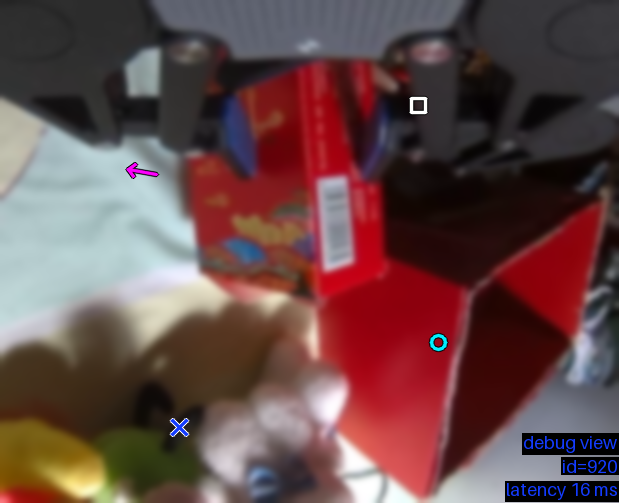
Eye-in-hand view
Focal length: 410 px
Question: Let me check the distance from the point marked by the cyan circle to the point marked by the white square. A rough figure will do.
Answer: 0.18 m

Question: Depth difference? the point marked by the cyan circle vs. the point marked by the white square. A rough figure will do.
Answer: 0.15 m

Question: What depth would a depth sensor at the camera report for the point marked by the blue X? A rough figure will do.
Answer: 0.21 m

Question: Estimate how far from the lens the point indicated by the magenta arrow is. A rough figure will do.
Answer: 0.21 m

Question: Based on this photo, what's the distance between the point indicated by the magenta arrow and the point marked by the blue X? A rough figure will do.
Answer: 0.15 m

